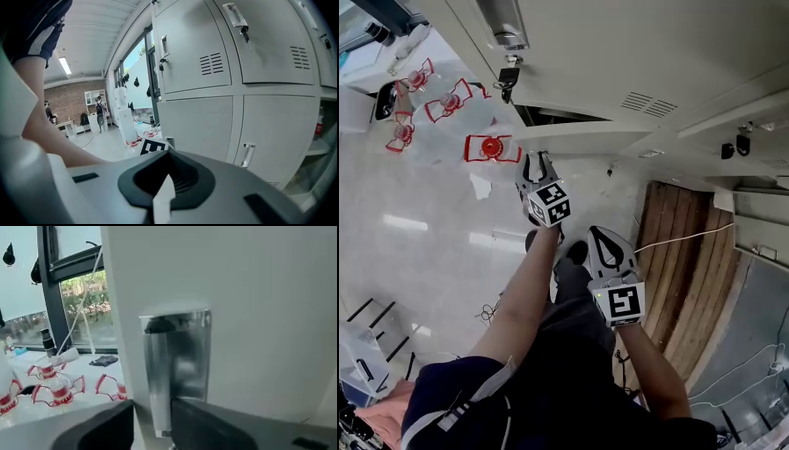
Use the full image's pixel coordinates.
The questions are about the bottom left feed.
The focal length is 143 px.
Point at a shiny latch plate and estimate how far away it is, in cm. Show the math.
Location: (178, 356)
Opposite edges: (146, 375), (208, 371)
Size in pixels = √((208 − 146)² + (375 − 371)²) = 62 px
Actual size ≈ 4.4 cm
Depth = focal length × actual size ÷ size in pixels = 143 × 4.4 ÷ 62 = 10.1 cm
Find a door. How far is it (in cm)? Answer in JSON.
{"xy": [246, 260], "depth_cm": 8.3}
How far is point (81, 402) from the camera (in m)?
0.448
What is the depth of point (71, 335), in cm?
118.7
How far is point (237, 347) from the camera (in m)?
0.094
